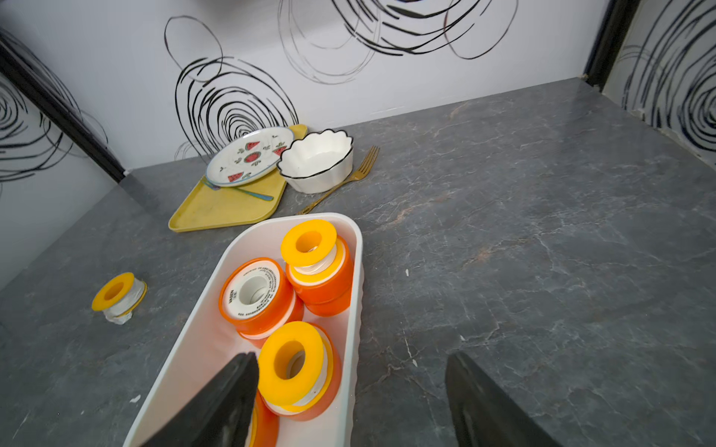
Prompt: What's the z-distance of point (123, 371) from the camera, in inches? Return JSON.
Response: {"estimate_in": 11.5}

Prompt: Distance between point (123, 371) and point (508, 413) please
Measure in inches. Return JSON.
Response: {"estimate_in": 15.8}

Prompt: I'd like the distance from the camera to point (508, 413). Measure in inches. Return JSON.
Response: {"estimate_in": 2.5}

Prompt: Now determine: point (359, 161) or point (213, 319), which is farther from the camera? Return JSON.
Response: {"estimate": "point (359, 161)"}

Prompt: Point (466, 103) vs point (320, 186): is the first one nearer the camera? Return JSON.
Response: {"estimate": false}

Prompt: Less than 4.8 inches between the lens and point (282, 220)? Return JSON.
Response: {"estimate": false}

